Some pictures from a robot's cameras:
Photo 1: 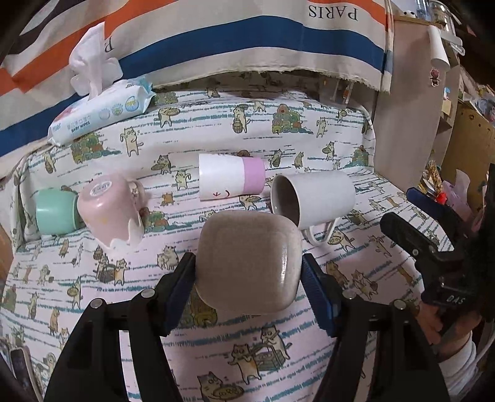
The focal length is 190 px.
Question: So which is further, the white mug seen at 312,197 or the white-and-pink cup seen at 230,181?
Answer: The white-and-pink cup is the farther one.

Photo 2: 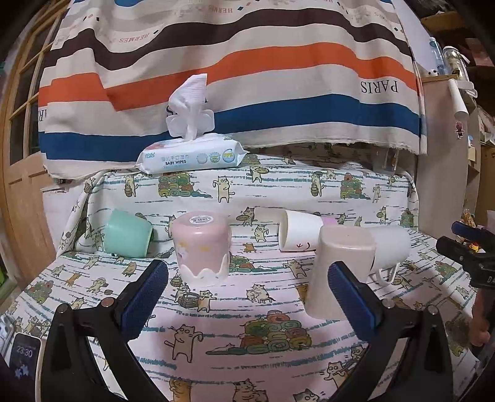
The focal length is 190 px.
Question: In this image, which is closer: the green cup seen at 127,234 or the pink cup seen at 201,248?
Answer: It looks like the pink cup is nearer.

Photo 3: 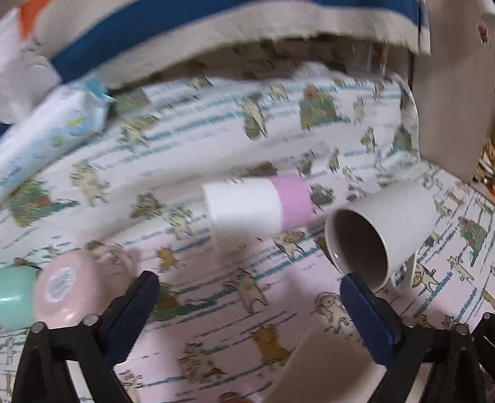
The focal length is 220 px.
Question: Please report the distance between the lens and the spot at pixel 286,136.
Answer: About 0.272 meters.

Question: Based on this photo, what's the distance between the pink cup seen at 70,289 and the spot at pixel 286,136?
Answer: roughly 0.281 meters

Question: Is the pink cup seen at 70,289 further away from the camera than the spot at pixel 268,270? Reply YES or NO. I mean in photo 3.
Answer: NO.

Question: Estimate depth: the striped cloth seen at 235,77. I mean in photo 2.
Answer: 0.355 meters or so.

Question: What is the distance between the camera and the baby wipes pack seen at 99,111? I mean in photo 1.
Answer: Roughly 0.208 meters from the viewpoint.

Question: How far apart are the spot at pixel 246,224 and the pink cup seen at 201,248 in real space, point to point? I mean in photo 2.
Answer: The distance is about 0.169 meters.

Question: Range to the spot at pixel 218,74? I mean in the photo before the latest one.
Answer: I'd say 0.353 meters.

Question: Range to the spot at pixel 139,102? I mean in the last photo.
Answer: Around 0.255 meters.

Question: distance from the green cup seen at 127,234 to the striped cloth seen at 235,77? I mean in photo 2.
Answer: 0.396 meters or so.

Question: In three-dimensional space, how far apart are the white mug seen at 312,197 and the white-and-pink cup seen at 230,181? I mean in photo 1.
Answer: About 0.128 meters.

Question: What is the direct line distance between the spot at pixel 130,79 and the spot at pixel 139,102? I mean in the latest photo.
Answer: Looks like 0.038 meters.

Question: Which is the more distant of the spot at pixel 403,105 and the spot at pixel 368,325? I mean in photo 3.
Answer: The spot at pixel 403,105, I'd say.

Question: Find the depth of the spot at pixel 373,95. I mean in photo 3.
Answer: Depth: 0.313 meters.

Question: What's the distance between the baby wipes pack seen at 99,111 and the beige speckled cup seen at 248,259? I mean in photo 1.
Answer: Around 0.319 meters, point to point.

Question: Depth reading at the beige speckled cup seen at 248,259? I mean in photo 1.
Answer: It's 0.096 meters away.

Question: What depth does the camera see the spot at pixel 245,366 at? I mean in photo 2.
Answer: The camera is 0.133 meters from the spot at pixel 245,366.

